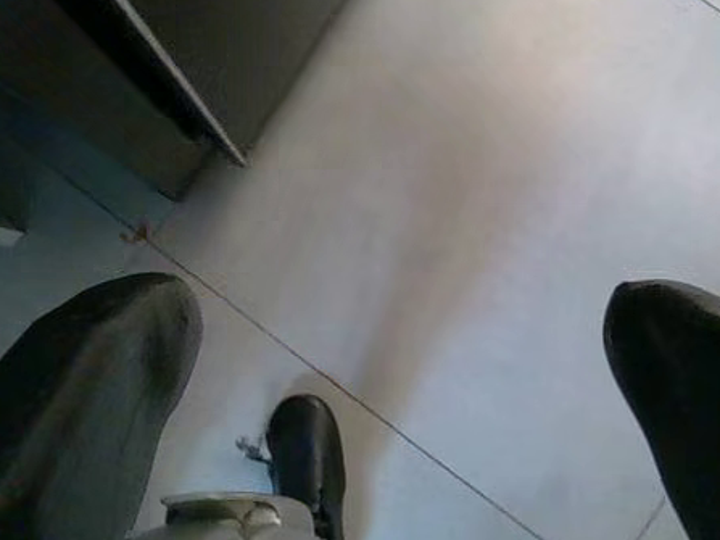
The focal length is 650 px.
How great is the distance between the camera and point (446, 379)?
2.115ft

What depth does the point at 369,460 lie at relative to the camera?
2.116ft

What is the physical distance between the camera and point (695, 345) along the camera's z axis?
0.261ft

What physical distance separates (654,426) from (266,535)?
0.275m

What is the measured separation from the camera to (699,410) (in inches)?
3.10

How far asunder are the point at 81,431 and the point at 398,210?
59.3 cm

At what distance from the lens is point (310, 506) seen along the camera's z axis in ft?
1.929

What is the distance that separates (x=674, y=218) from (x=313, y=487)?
436mm

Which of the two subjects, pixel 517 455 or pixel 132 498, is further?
pixel 517 455

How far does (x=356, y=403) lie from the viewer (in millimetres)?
647

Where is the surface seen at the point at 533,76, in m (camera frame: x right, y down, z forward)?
(0.178, -0.198, 0.653)

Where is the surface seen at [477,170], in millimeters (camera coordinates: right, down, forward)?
(118, -101, 649)

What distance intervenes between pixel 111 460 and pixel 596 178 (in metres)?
0.640

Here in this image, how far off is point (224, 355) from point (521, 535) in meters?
0.337

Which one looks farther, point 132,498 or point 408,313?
point 408,313

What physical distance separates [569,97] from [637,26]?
0.106 metres

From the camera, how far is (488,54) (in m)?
0.656

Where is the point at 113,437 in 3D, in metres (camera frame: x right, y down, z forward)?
(-0.028, 0.019, 0.075)

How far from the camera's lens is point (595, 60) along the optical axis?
65.4 centimetres

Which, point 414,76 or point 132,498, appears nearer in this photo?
point 132,498

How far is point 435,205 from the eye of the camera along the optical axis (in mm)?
650
